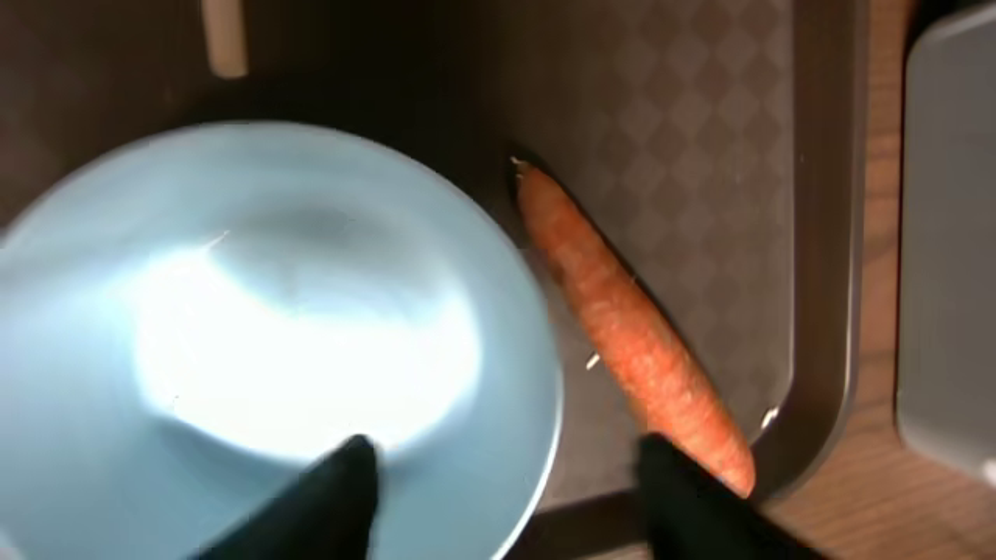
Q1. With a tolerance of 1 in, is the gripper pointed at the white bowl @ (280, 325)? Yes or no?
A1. No.

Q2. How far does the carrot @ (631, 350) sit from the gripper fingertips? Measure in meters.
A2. About 0.067 m.

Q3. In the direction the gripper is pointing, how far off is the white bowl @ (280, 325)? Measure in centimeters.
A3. About 4.7 cm.

